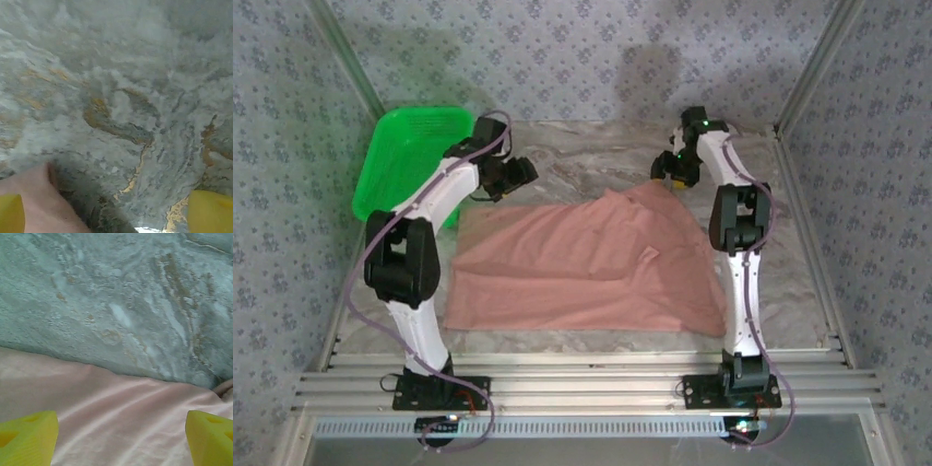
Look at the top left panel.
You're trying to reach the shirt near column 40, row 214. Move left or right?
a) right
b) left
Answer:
b) left
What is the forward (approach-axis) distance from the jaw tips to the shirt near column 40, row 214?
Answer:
0.3 inches
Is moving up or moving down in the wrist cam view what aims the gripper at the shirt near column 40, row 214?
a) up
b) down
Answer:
b) down
